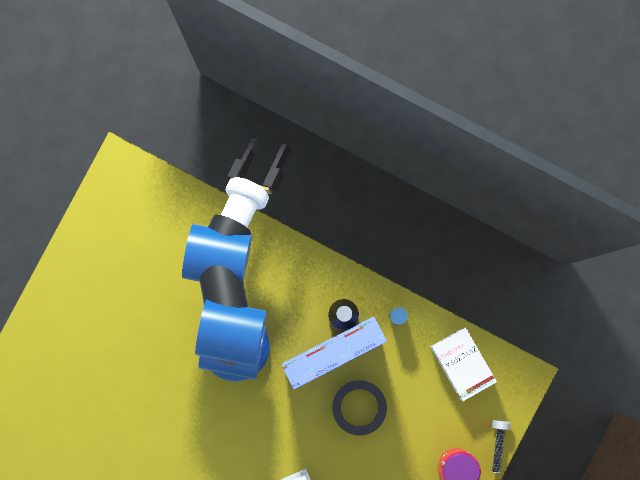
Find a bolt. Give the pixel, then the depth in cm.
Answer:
[499, 443], 332.7 cm

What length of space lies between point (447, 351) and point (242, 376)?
0.418m

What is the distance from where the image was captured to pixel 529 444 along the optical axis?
420.4cm

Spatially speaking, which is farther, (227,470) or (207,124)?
(207,124)

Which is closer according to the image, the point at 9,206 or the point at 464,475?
the point at 464,475

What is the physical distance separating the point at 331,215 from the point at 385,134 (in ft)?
2.241

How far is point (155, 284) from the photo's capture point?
3.372 m

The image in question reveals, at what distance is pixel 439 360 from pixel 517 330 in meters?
0.946

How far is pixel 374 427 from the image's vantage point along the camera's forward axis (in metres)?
3.331

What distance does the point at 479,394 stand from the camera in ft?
11.019

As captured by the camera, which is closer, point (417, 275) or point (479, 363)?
point (479, 363)

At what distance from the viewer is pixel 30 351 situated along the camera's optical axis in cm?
336.4

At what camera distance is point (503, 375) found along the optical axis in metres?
3.361

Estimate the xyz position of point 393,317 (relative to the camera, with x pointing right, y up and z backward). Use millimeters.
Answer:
(147, -155, -3288)

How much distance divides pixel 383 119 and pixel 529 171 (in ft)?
1.394

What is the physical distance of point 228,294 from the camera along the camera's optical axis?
306.0cm

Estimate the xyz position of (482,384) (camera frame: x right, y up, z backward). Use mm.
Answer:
(326, -290, -3297)

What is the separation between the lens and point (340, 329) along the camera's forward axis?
3.357m
